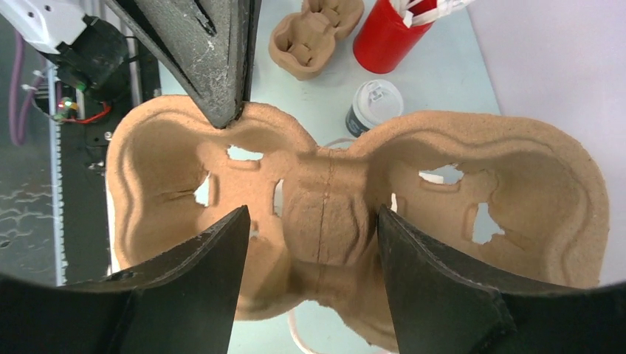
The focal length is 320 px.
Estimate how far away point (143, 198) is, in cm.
15.3
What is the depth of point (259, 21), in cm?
62.4
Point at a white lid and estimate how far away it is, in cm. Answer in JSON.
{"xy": [376, 103], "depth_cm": 52.3}
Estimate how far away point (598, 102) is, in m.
0.54
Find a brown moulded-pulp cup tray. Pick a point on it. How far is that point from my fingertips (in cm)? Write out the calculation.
Where the fingertips would meet: pixel (312, 213), depth ≈ 14.9 cm
Brown moulded-pulp cup tray: pixel (531, 171), depth ≈ 13.1 cm
Ahead = object depth - fingertip depth = 13.1 - 14.9 = -1.8 cm
Right of the fingertips ≈ 9.1 cm
Down from the fingertips ≈ -1.9 cm
Straight-line distance = sqrt(ahead^2 + right^2 + down^2) = sqrt((-1.8)^2 + 9.1^2 + (-1.9)^2) = 9.5 cm
